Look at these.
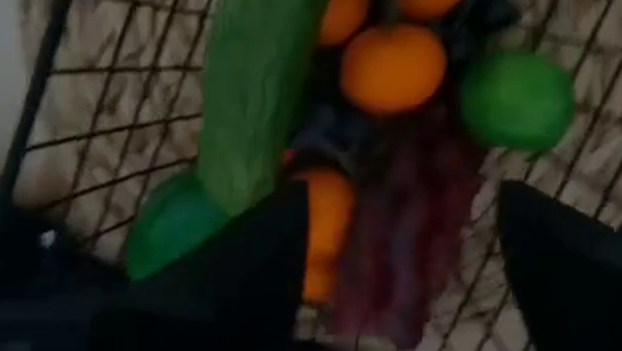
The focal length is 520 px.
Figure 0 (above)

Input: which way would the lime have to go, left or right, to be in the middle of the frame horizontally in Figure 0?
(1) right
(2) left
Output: (2)
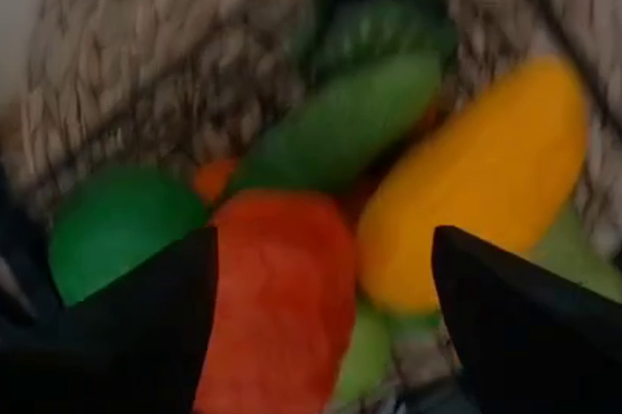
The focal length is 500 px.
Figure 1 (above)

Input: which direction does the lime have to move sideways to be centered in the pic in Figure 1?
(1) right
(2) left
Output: (1)
